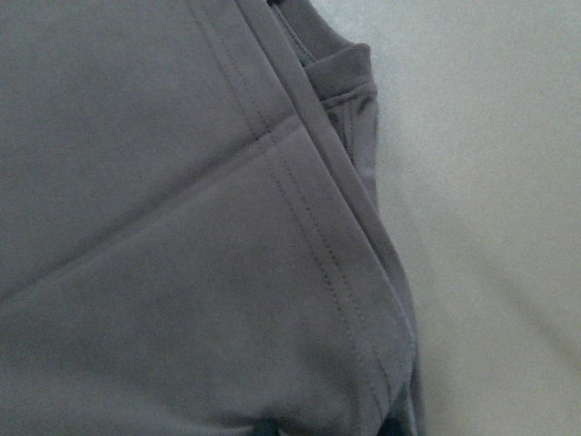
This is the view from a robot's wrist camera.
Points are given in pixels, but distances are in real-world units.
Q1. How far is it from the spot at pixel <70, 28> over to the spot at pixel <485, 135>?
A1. 203mm.

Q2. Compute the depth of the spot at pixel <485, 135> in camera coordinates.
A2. 172mm.

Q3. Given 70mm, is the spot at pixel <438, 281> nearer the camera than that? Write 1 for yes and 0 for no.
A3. 0

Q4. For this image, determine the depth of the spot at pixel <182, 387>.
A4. 161mm.

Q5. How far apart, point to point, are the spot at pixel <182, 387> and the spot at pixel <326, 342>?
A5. 58mm.

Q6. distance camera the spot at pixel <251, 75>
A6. 191mm.

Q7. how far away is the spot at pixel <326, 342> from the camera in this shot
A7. 155mm.

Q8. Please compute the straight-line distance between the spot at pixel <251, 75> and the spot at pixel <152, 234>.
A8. 83mm.

